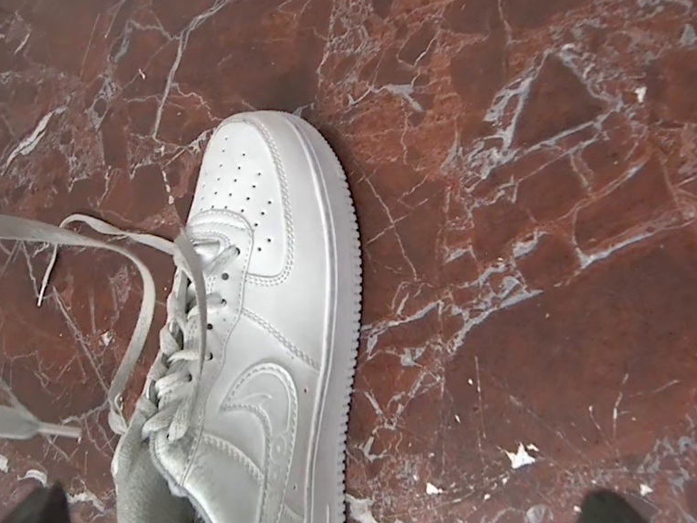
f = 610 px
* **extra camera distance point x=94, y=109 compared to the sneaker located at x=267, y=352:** 0.203 m
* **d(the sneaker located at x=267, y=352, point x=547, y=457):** 0.139 m
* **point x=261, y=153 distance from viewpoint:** 0.342 m
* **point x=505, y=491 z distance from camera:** 0.312 m
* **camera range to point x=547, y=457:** 0.301 m
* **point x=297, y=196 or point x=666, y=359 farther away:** point x=297, y=196
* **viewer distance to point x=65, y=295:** 0.530 m
